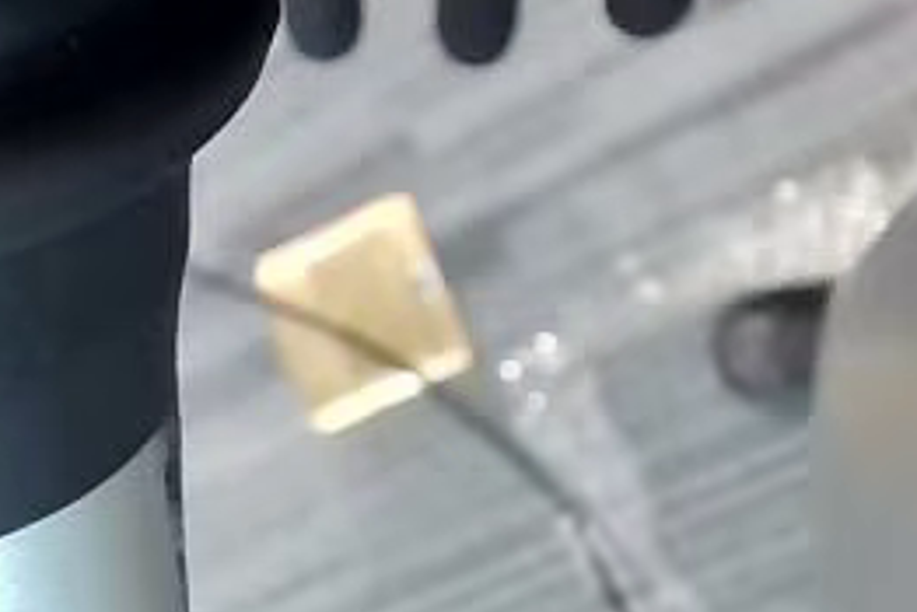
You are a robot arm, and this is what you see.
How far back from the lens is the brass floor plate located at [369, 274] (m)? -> 0.697 metres
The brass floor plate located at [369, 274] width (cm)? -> 12.1 centimetres
